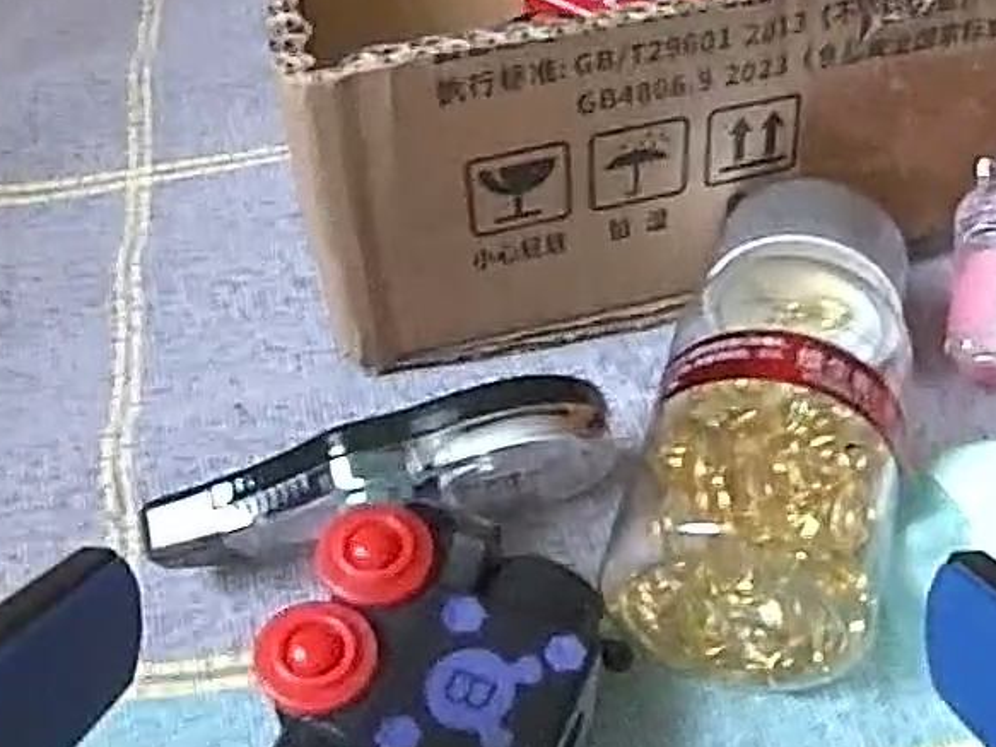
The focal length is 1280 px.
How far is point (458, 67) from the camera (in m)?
0.221
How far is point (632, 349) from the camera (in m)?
0.270
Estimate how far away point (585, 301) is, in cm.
26.8
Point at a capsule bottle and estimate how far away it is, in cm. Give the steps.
Location: (764, 467)
Edges: (659, 397), (900, 471)
Span in pixels = √((900 - 659)² + (471 - 397)²) = 252 px
Physical span ≈ 4.3 cm
Distance = focal length · physical span / span in pixels = 1280 · 4.3 / 252 = 21.8 cm
